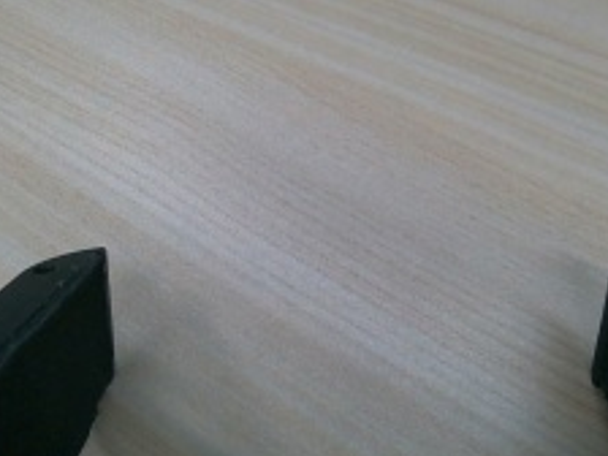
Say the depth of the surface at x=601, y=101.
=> 13 centimetres
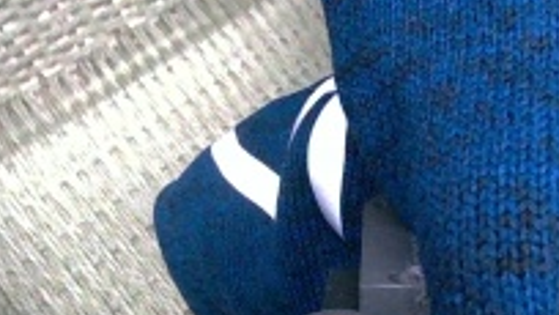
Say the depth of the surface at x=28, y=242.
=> 35 centimetres
